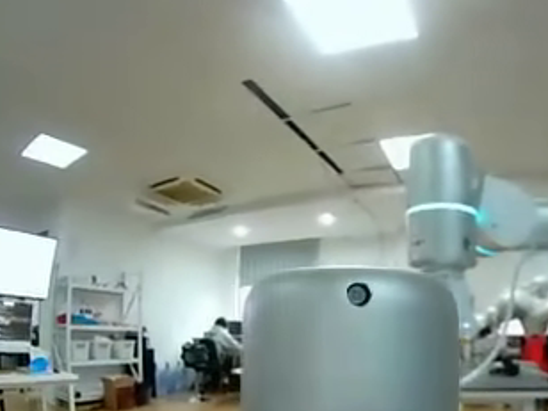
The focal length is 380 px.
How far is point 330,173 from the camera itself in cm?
395.4

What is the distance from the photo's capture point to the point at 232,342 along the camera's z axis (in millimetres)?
4991

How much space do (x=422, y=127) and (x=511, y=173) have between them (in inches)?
51.98

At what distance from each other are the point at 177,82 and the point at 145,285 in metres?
3.31

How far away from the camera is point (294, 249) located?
5.71 metres

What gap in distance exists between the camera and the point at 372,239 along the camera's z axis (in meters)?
5.23

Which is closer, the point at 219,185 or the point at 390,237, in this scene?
the point at 219,185

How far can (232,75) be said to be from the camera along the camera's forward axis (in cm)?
251.4

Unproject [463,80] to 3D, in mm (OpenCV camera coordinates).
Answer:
(1227, -936, 2291)

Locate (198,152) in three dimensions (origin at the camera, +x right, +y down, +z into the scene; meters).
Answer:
(-0.731, -0.531, 3.574)

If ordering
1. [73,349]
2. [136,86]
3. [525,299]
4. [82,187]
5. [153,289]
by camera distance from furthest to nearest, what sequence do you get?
[153,289]
[82,187]
[73,349]
[136,86]
[525,299]

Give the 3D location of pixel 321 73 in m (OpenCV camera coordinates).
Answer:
(0.277, -0.911, 2.467)

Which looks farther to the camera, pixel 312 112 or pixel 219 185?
pixel 219 185

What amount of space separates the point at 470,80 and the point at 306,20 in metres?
1.22

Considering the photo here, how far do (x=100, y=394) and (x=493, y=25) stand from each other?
506.4cm

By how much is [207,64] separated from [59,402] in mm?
4064

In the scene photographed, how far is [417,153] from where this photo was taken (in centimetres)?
50.6

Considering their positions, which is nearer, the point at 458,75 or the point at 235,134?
the point at 458,75

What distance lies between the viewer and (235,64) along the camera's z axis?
7.911ft

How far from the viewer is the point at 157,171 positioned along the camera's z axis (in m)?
3.94

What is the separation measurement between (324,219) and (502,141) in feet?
8.75

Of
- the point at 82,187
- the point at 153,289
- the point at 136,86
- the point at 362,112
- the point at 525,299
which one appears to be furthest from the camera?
the point at 153,289

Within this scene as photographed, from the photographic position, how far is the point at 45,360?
5.093 feet
